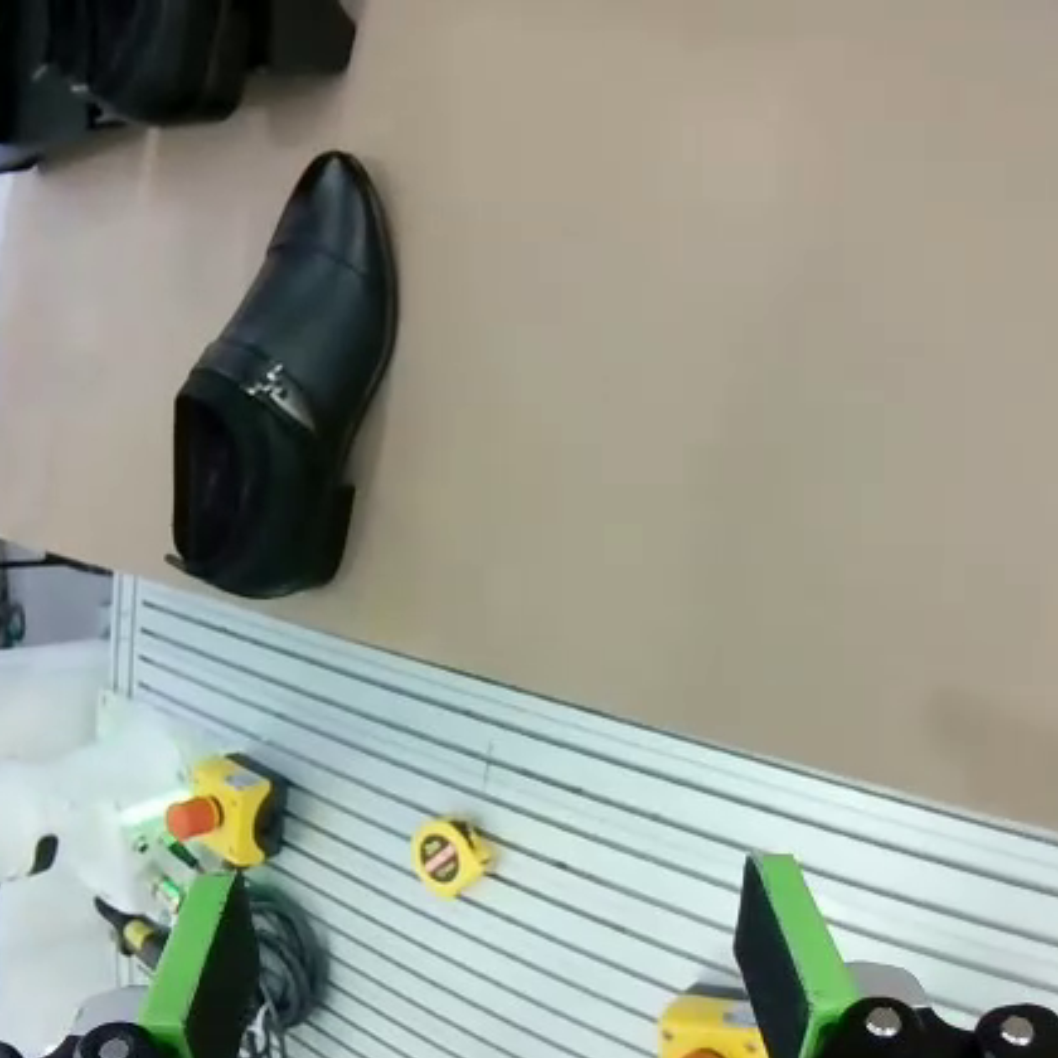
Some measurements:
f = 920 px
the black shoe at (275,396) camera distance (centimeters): 49
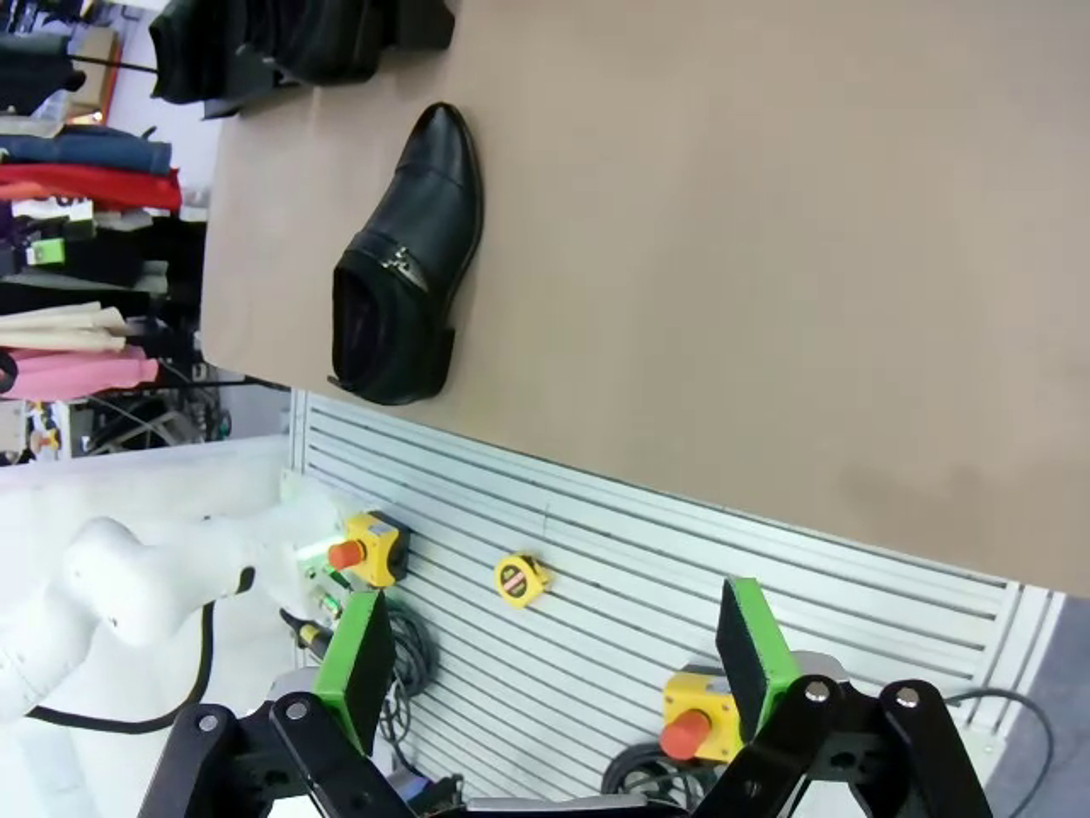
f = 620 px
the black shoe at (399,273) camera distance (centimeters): 48
